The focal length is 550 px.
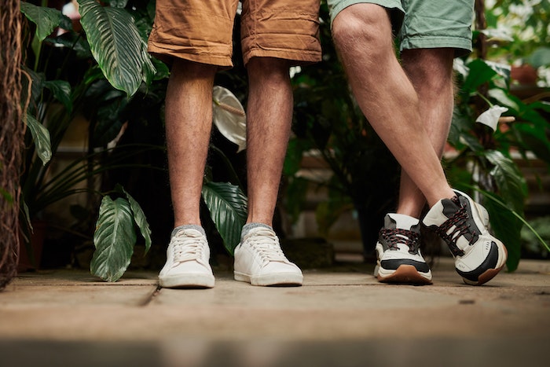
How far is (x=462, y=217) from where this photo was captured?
130 cm

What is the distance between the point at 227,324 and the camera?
70 centimetres

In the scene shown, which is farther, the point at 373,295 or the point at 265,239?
the point at 265,239

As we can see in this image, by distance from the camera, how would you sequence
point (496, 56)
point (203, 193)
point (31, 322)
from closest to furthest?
point (31, 322)
point (203, 193)
point (496, 56)

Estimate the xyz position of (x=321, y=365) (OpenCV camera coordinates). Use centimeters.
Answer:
(5, 18, 55)

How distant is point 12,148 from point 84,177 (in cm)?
71

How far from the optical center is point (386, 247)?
1.36 metres

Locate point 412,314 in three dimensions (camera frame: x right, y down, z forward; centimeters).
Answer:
(20, 19, 77)

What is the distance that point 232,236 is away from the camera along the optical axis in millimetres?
1466

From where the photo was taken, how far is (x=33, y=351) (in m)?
0.58

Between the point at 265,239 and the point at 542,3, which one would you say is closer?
the point at 265,239

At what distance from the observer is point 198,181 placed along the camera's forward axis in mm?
1351

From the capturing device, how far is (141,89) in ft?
5.65

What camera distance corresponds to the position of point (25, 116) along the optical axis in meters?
1.10

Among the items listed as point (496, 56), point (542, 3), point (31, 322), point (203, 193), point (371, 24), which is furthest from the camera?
point (496, 56)

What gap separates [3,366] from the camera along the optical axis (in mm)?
550

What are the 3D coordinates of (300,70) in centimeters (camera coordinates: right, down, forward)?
(11, -48, 232)

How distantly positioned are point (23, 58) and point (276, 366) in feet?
4.00

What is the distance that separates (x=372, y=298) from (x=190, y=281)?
38 cm

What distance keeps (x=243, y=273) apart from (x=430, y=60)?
2.37 feet

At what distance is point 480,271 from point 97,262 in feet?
2.90

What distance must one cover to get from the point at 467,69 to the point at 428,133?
0.80 m

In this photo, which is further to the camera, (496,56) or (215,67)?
(496,56)
